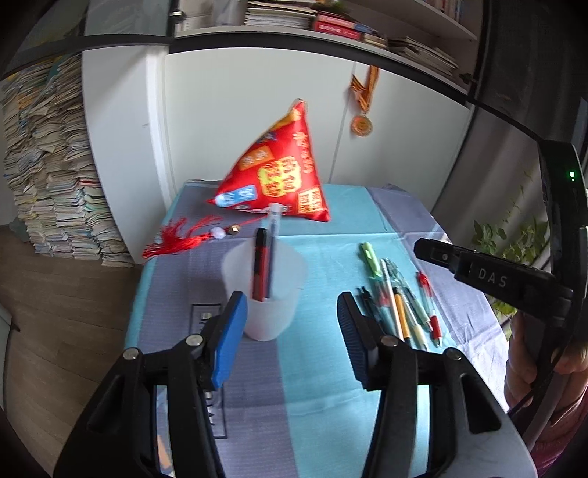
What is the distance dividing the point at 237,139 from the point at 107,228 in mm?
689

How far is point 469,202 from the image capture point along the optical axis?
0.728 metres

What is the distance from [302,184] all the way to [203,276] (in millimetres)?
201

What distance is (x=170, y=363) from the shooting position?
0.197 feet

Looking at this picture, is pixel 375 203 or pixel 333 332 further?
pixel 375 203

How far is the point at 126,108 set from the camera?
391 mm

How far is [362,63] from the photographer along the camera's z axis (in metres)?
0.478

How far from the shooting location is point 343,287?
1.011 feet

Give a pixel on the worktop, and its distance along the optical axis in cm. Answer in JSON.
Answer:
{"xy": [331, 368], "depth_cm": 22.2}

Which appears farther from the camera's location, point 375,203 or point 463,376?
point 375,203

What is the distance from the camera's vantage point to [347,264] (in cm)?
34.0

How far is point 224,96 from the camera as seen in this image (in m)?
0.496

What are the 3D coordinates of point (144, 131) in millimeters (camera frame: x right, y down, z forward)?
(-403, -292, 453)

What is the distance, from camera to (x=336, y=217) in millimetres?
422

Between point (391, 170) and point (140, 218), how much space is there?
2.979 feet

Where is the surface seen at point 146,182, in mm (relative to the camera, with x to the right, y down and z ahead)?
(-450, -174, 559)

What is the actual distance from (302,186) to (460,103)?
80.0cm

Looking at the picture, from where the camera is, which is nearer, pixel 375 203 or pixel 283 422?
pixel 283 422

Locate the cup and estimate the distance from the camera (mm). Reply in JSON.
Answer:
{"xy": [268, 318], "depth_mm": 199}
